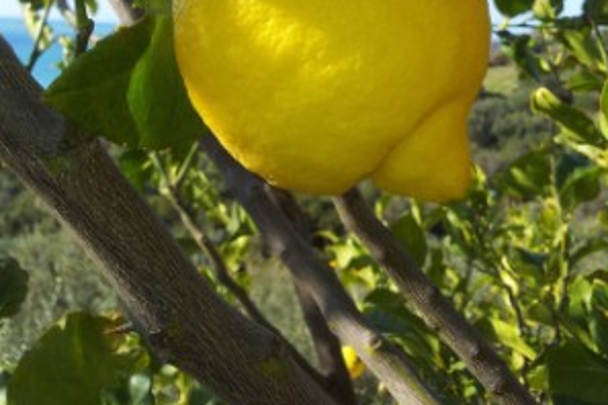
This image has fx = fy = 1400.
distance from camera to the lemon at (334, 33) (inches):
12.8
direct distance the lemon at (334, 33)–the spot at (310, 82) (inches):
0.5
the sunlit leaf at (129, 86) depth value (inches):
13.9
the spot at (351, 158) ↔ the sunlit leaf at (129, 86) distance (inches):
2.4
the spot at (426, 185) → the spot at (162, 264) length (inches):
2.8
the spot at (310, 82) distance to camera (inches):
12.8
